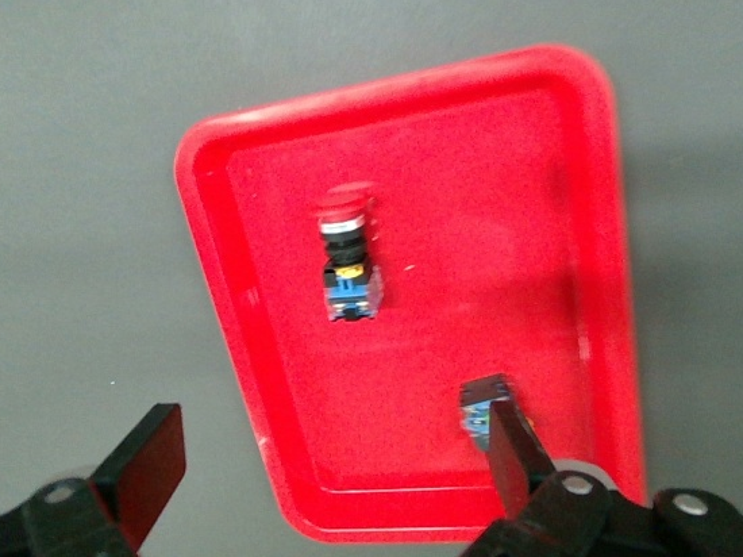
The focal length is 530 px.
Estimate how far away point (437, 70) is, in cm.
29.7
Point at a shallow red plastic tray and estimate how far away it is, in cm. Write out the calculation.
Location: (485, 154)
Edges: (230, 352), (625, 265)
Size in pixels = √((625 - 230)² + (352 - 265)²) = 404 px
True size ≈ 26.6 cm
Distance from the camera = focal length · true size / size in pixels = 530 · 26.6 / 404 = 34.9 cm
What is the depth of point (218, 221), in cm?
35.1
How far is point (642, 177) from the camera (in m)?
0.31
